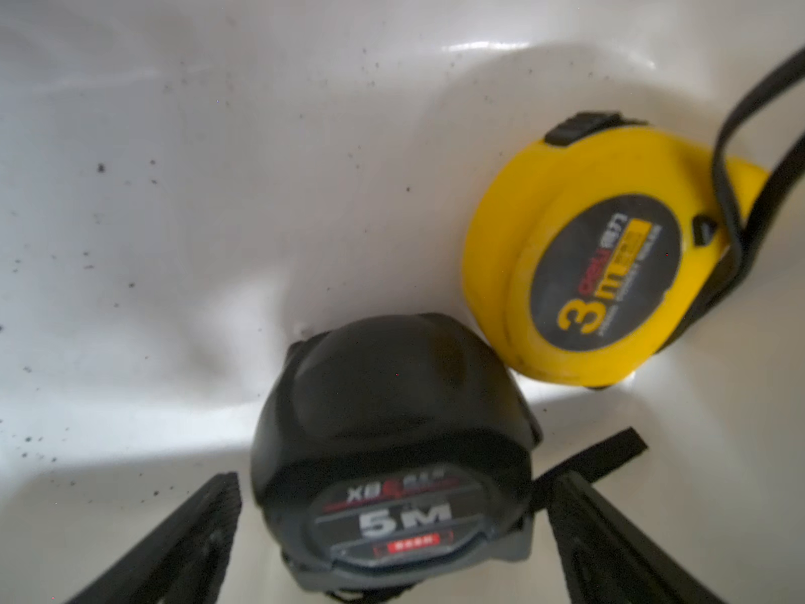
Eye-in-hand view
### What depth does the camera see the yellow-black tape near (595, 242) at? I need it in metres.
roughly 0.069 meters

### Do you know how wide the yellow-black tape near (595, 242) is? I need it in metres.
roughly 0.054 meters

